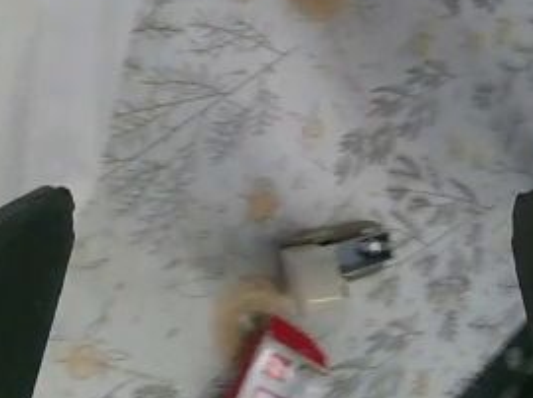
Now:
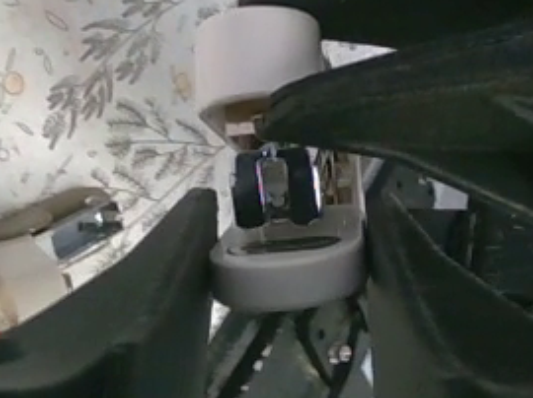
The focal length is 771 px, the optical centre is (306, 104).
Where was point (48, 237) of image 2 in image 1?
[333, 249]
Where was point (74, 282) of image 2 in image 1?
[351, 296]
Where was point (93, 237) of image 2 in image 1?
[368, 262]
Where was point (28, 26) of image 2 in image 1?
[329, 85]
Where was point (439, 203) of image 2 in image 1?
out of view
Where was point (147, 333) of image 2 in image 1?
on the gripper
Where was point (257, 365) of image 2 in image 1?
out of view
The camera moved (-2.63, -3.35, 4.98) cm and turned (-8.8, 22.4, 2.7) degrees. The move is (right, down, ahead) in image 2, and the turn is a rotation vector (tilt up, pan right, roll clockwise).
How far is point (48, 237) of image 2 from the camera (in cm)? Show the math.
Match in image 1: (333, 249)
Lens distortion: small
Corrected for the turn = (333, 249) rotated by (8.8, -22.4, -2.7) degrees = (26, 139)
Shift in y = 139 - 237 = -98 px
Pixels from centre = 139 - 104 = 35 px
Depth = (focal length * move down - pixels from centre * move ahead) / shift = (771 * (-3.35) - 35 * 4.98) / (-98) = (-2582.85 - 174.3) / (-98) = -2757.15 / (-98) = 28.1 cm
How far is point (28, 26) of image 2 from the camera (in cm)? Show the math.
Match in image 1: (329, 85)
Lens distortion: small
Corrected for the turn = (329, 85) rotated by (8.8, -22.4, -2.7) degrees = (8, -36)
Shift in y = -36 - 26 = -62 px
Pixels from centre = -36 - 104 = -140 px
Depth = (focal length * move down - pixels from centre * move ahead) / shift = (771 * (-3.35) - (-140) * 4.98) / (-62) = (-2582.85 - (-697.2)) / (-62) = -1885.65 / (-62) = 30.4 cm
